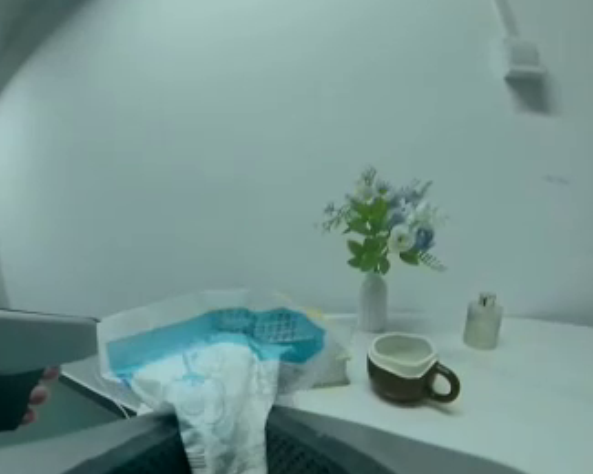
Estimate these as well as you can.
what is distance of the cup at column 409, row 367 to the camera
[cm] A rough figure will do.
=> 32 cm
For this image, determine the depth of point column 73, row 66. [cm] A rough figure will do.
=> 94 cm
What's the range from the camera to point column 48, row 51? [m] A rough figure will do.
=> 1.00 m
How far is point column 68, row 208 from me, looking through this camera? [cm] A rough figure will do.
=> 103 cm
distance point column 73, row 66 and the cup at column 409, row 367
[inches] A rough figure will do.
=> 64 in
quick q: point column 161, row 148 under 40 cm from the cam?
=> no
